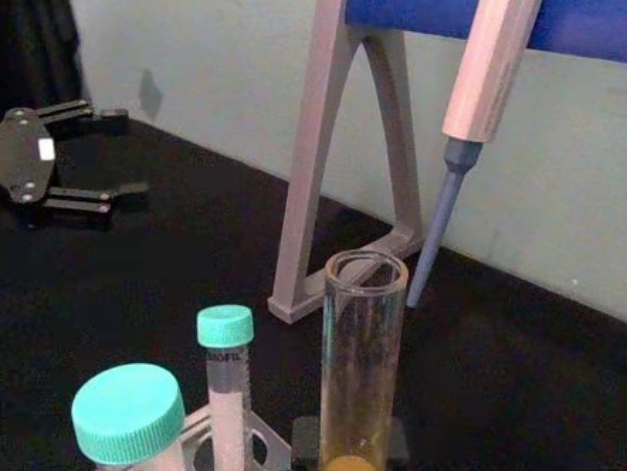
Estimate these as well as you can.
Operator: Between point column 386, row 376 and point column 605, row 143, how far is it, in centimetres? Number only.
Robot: 32.7
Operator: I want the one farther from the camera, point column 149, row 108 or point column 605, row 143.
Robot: point column 149, row 108
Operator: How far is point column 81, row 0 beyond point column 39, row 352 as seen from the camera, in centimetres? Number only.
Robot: 46.9
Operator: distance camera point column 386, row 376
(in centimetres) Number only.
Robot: 12.3
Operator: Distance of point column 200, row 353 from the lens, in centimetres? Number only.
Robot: 38.2
